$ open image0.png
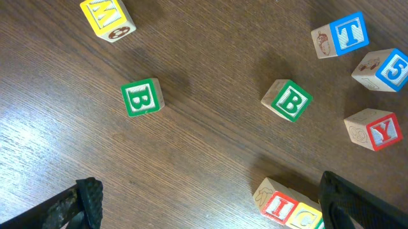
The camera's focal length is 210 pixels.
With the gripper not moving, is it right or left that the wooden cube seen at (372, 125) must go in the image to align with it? left
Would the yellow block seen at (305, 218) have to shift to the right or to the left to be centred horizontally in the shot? left
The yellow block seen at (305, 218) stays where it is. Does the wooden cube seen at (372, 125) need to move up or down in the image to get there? down
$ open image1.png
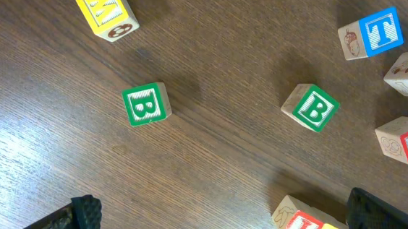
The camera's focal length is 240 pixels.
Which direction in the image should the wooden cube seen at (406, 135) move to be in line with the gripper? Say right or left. left
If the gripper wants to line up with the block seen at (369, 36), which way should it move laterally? right
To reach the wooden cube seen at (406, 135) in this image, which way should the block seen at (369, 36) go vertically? down
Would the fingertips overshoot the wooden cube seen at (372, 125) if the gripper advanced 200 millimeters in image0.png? yep
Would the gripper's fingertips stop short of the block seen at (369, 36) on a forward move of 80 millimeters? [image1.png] yep
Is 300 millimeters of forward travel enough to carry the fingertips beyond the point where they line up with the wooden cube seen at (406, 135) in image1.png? yep
